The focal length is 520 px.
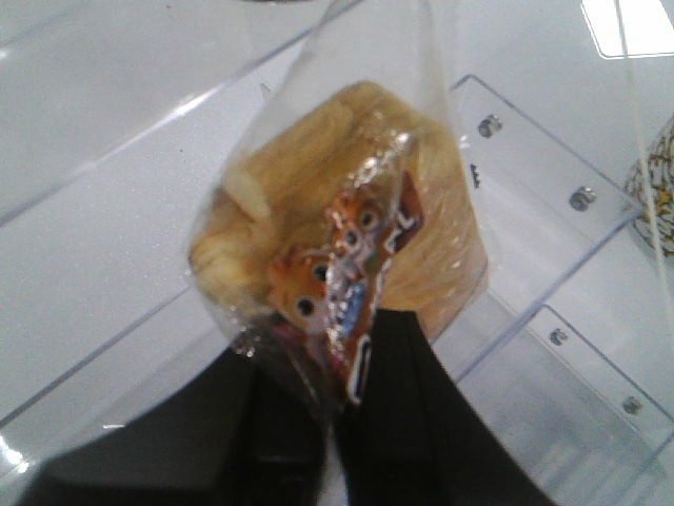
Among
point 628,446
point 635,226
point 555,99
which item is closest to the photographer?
point 628,446

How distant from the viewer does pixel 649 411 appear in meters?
0.267

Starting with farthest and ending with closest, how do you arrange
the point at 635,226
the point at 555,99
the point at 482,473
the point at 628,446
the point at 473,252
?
1. the point at 555,99
2. the point at 635,226
3. the point at 628,446
4. the point at 473,252
5. the point at 482,473

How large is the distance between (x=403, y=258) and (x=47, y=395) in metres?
0.229

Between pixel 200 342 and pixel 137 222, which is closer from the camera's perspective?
pixel 200 342

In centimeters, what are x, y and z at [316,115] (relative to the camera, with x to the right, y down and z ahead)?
(-0.5, -2.5, 11.5)

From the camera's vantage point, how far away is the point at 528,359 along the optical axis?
27.9cm

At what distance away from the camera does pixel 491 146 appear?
343 mm

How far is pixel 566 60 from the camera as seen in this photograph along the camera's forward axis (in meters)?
0.376

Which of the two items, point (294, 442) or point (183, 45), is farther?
point (183, 45)

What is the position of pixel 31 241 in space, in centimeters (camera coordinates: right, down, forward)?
(-18.1, 0.7, 30.8)

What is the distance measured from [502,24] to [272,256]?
0.370 metres

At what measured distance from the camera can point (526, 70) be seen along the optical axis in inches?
14.68

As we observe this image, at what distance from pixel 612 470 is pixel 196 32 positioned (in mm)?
381

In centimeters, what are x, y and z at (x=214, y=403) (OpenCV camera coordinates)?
(-1.9, 2.7, 8.0)

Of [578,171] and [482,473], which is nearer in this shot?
[482,473]

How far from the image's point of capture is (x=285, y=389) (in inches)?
3.48

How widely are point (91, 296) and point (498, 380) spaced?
0.228 metres

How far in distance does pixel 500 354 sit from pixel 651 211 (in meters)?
0.116

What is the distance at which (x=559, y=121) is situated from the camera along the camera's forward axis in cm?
35.1

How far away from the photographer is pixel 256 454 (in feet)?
0.241

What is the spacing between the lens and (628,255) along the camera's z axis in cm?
30.6

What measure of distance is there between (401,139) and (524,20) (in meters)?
0.341
